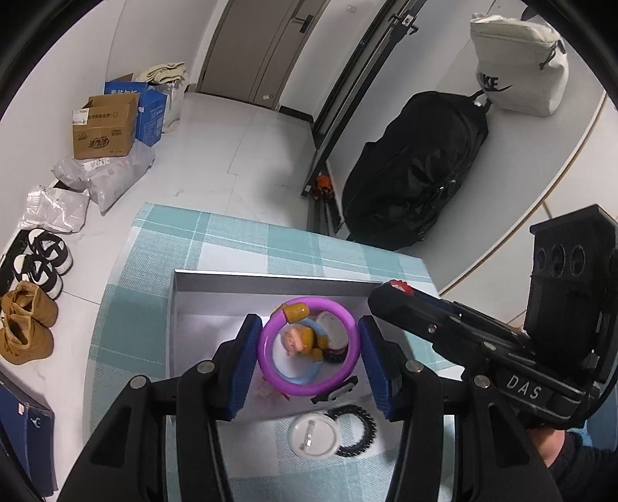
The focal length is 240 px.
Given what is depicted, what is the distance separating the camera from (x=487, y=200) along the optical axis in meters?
0.383

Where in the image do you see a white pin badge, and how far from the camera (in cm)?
(315, 435), 15.4 cm

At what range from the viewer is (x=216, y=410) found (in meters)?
0.061

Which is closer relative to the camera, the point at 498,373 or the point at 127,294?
the point at 498,373

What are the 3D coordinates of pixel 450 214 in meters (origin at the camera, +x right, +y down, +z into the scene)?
(0.335, -0.114, 0.481)

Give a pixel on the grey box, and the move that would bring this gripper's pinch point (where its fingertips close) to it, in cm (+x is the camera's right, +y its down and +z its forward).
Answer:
(270, 279), offset (-2.6, -2.3, 3.8)

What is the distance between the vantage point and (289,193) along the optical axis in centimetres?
112.7

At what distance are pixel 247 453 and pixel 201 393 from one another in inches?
4.79

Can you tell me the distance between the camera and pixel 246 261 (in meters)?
0.246

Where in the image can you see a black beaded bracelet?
(357, 425)

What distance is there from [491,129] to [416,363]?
0.583 meters

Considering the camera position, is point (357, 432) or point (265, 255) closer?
point (357, 432)

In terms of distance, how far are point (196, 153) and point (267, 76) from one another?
53.59 inches

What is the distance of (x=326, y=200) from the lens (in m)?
1.121

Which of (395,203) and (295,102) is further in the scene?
(295,102)

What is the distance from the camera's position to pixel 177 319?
0.173 meters

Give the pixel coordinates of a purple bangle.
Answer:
(267,348)

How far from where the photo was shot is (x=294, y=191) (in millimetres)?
1150

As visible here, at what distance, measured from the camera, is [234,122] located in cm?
145.6

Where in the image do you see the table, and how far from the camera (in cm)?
(232,247), 24.8 cm

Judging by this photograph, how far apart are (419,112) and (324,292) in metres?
0.481

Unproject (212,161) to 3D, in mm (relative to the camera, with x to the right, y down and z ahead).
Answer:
(-484, -515, 1053)

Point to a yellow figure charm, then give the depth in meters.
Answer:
(299, 344), 0.190 meters
